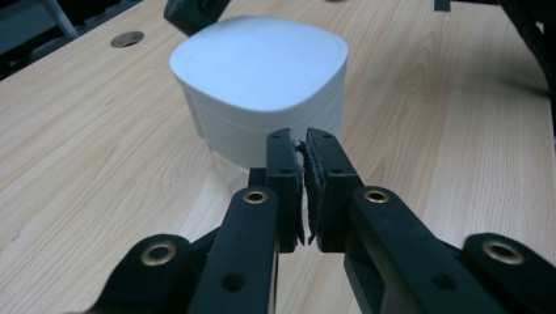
What's the depth to the spot at 438,144?
=> 0.245 m
Find the depth of the spot at 445,43.
=> 0.347 m
Tell me the distance from the camera to the spot at 294,216.
=> 0.083 m
In this image, is the spot at 290,179 over 0.056 m away from the camera? Return a boolean.
=> True
For my depth test, please say which of the spot at 362,230 and the spot at 50,156 is the farther object.
=> The spot at 50,156
Compute the depth of the spot at 169,224 in camera coordinates.
=> 0.216 m
